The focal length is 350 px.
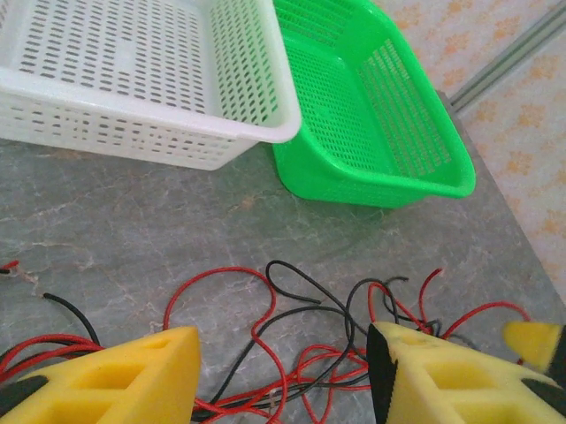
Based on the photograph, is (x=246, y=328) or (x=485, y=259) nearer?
(x=246, y=328)

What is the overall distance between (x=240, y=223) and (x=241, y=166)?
0.072 m

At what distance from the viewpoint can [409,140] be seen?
0.495m

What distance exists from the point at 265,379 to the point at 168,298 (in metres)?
0.103

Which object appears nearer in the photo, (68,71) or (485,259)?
(68,71)

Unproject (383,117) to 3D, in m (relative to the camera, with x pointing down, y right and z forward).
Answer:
(-0.148, 0.162, 0.536)

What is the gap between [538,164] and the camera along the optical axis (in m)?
0.678

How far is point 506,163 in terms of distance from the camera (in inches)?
28.73

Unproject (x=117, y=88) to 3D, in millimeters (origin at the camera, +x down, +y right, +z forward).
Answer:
(-123, -160, 343)

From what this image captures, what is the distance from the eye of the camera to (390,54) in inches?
21.46

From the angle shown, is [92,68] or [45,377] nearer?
[45,377]

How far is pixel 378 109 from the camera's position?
54.6cm

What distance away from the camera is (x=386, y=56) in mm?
550

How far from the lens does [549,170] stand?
0.661 meters

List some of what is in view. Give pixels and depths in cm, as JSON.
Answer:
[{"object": "white basket", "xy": [116, 132], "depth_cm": 25.8}]

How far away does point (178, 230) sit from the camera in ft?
1.012

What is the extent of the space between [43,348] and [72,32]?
30.8 cm

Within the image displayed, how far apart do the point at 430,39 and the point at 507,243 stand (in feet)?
1.318
